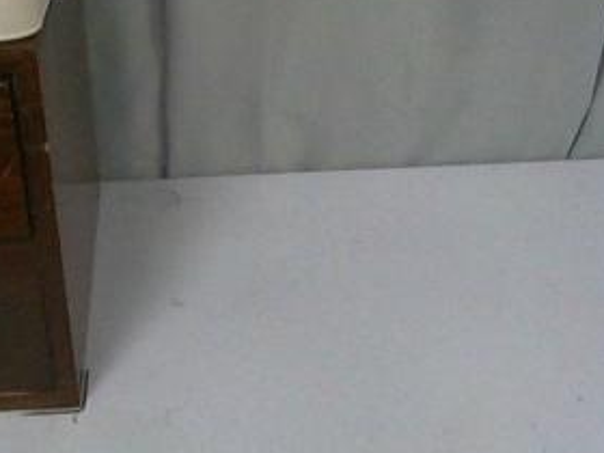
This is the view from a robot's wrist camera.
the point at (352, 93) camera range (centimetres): 70
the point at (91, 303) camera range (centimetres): 57
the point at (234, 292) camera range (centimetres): 59
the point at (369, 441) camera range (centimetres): 48
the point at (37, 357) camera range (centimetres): 45
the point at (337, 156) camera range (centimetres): 73
